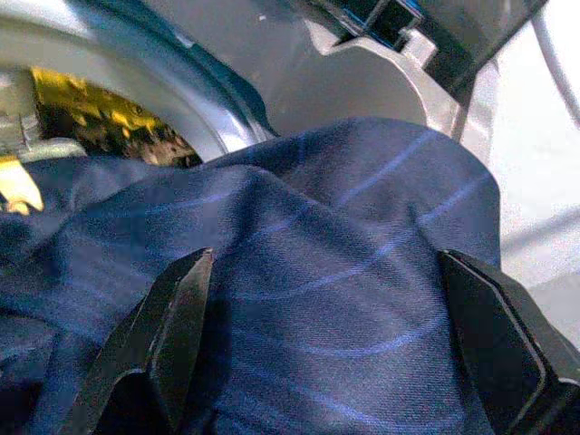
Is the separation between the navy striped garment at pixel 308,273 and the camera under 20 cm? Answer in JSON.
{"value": true}

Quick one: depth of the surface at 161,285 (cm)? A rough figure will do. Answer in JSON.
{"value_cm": 9}

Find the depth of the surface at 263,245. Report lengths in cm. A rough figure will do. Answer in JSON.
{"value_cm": 11}

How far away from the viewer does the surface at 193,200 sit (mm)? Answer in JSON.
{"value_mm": 128}

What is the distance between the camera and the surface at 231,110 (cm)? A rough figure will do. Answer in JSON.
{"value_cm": 29}

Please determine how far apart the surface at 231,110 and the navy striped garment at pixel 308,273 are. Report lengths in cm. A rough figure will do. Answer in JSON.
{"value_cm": 22}

